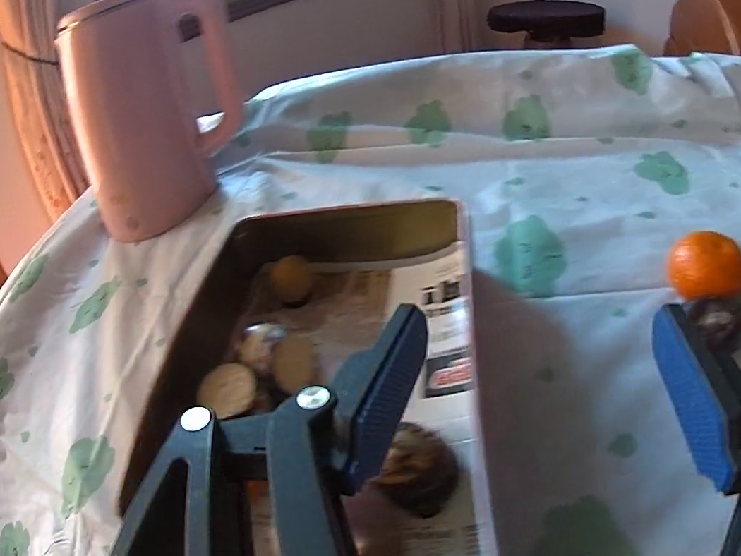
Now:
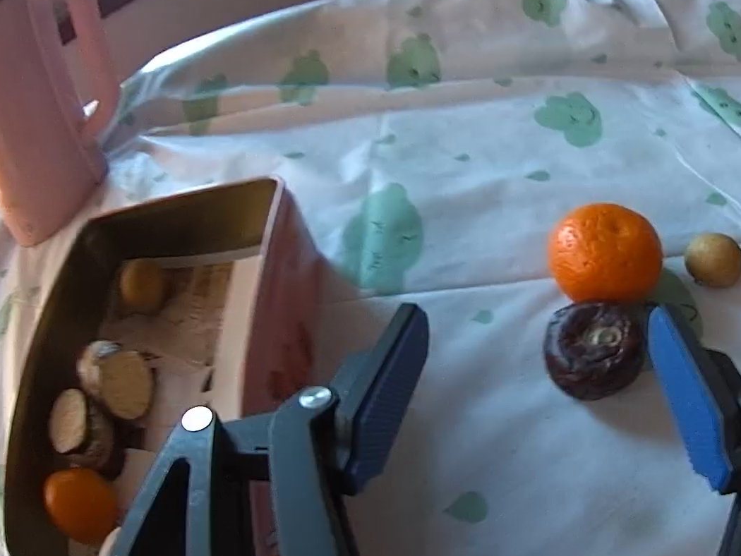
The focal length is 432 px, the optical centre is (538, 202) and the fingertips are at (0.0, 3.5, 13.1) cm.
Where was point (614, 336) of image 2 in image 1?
[724, 317]
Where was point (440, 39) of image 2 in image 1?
[549, 101]
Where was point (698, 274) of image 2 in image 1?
out of view
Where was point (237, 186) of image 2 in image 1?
[407, 204]
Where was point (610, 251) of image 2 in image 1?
[715, 261]
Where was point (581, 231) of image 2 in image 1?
[696, 247]
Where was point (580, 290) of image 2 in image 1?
[695, 289]
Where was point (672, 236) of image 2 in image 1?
out of view
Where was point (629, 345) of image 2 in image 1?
[734, 323]
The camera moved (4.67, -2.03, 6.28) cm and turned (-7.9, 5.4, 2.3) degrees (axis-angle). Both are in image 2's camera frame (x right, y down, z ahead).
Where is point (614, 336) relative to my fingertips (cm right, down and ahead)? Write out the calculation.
Same point in image 1: (724, 317)
Lens distortion: too large to triangulate
Estimated depth: about 14.2 cm
Right of the camera: about 2.6 cm
Down from the camera: about 4.6 cm
From the fingertips = (right, down, depth) - fingertips = (2.6, 4.6, 14.2) - (0.0, 3.5, 13.1) = (2.6, 1.1, 1.1) cm
If I closed now, would that point be between the fingertips? maybe
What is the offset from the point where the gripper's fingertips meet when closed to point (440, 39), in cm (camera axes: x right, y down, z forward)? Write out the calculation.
Same point in image 1: (549, 101)
Lens distortion: too large to triangulate
Estimated depth: about 32.3 cm
Right of the camera: about -7.9 cm
Down from the camera: about -13.0 cm
From the fingertips = (right, down, depth) - fingertips = (-7.9, -13.0, 32.3) - (0.0, 3.5, 13.1) = (-7.9, -16.5, 19.2) cm
If I closed now, would that point be between the fingertips? no
